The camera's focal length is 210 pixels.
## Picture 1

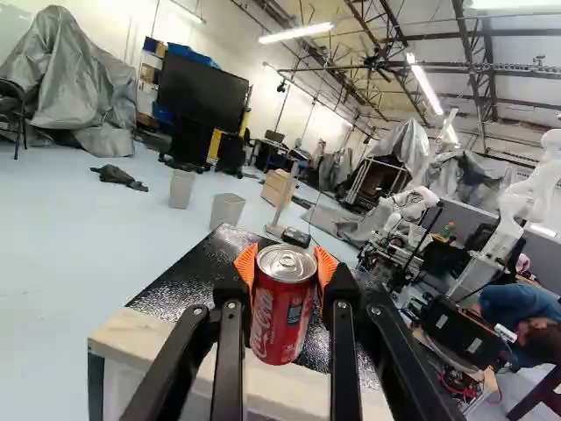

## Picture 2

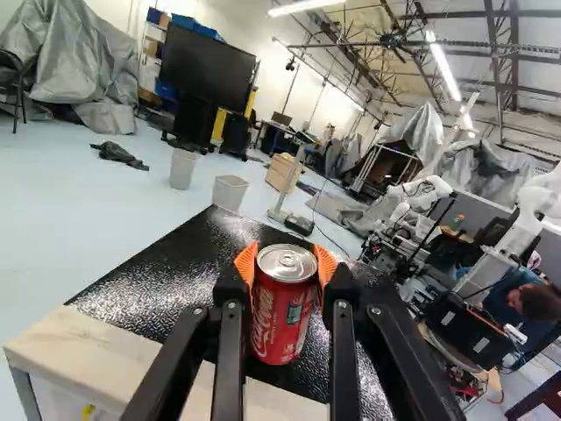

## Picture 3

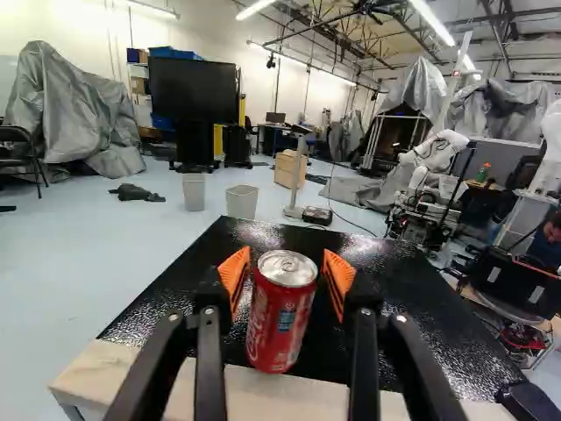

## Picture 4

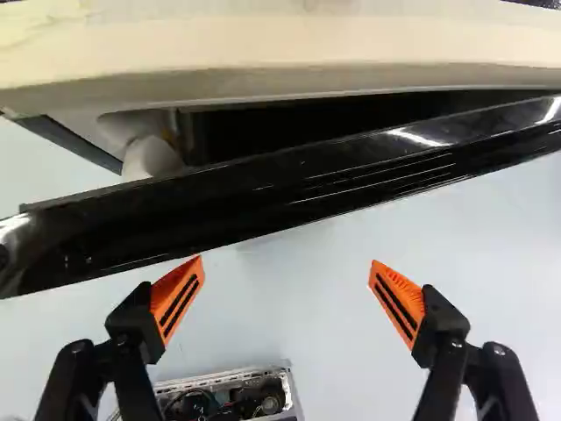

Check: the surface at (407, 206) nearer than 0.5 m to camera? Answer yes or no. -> no
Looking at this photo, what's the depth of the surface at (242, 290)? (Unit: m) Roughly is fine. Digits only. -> 0.8
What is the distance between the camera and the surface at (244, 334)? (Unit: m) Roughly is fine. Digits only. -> 0.8
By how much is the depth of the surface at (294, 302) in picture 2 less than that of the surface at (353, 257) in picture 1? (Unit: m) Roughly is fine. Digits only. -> 2.6
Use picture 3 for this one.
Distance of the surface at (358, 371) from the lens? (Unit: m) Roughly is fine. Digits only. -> 0.1
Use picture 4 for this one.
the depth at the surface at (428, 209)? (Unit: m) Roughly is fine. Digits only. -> 1.0
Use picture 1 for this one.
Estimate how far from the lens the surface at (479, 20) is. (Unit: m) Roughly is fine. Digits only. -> 3.5
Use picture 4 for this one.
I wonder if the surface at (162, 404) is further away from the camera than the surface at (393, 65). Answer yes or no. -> yes
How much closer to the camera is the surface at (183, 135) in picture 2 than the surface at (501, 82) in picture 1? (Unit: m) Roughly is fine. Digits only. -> 0.9
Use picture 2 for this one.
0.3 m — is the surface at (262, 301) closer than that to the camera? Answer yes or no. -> yes
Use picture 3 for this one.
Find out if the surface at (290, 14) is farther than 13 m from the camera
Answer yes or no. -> no
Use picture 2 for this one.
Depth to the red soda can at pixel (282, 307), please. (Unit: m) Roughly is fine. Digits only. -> 0.2
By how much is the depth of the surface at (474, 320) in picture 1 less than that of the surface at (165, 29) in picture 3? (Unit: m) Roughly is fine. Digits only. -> 3.6
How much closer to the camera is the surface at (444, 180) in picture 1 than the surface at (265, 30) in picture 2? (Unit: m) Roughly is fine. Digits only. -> 2.3
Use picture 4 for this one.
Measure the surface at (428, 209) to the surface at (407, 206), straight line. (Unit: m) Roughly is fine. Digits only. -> 0.1
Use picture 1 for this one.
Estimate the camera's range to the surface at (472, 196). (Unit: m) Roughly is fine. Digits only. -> 3.4
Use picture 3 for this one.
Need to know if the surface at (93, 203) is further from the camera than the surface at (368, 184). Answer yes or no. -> no
